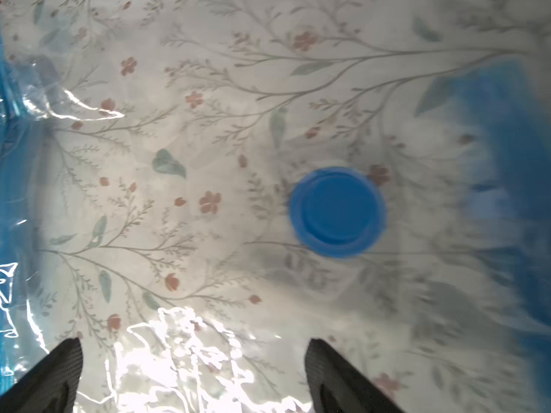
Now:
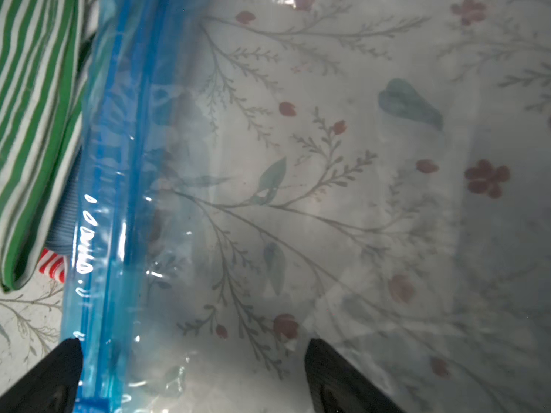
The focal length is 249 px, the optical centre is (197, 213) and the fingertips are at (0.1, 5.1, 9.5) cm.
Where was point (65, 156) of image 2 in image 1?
out of view
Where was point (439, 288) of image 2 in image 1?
[191, 276]
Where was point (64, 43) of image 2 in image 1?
out of view
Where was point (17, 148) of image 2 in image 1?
out of view
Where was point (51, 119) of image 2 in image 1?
out of view
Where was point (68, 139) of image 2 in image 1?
out of view
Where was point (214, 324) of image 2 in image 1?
[75, 331]
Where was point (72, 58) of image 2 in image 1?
out of view
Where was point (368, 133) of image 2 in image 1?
[148, 187]
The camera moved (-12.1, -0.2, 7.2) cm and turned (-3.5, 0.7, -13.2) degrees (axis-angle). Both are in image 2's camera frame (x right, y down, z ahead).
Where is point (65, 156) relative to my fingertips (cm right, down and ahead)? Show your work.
Same point in image 1: out of view, so can't triangulate
Depth by eye: about 10.4 cm
Right of the camera: about -5.5 cm
Down from the camera: about -2.2 cm
Offset = (right, down, depth) - fingertips = (-5.5, -2.2, 10.4) - (0.1, 5.1, 9.5) = (-5.6, -7.3, 0.9) cm
Would the fingertips close on that exact spot? no
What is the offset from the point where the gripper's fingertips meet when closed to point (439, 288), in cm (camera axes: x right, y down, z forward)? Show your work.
Same point in image 1: (191, 276)
Lens distortion: small
With the camera's turn undone = (191, 276) rotated by (3.5, -0.7, 13.2) degrees = (176, 257)
Parallax in x = 176 - 439 = -263 px
Pixels from centre = 176 - 197 = -21 px
Depth = (focal length * move right - pixels from centre * move ahead) / parallax = (249 * (-12.1) - (-21) * 7.2) / (-263) = (-3012.9 - (-151.2)) / (-263) = -2861.7 / (-263) = 10.9 cm
Right of the camera: about 10.6 cm
Down from the camera: about 3.1 cm
Offset = (right, down, depth) - fingertips = (10.6, 3.1, 10.9) - (0.1, 5.1, 9.5) = (10.5, -2.0, 1.4) cm
Would the fingertips close on that exact spot? no
